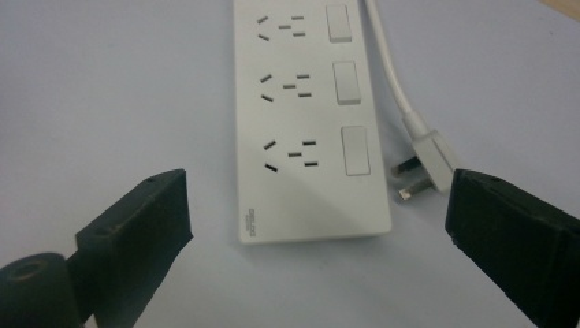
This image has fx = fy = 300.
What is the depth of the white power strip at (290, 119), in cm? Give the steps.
True size ≈ 8.3 cm
Edge pixels: (238, 122), (376, 116)
Size in pixels = √((376 − 238)² + (122 − 116)²) = 138 px
Distance from the camera = focal length × true size ÷ size in pixels = 300 × 8.3 ÷ 138 = 18.0 cm
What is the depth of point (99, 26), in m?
0.229
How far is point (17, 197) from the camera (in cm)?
19.7
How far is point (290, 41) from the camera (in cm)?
19.4
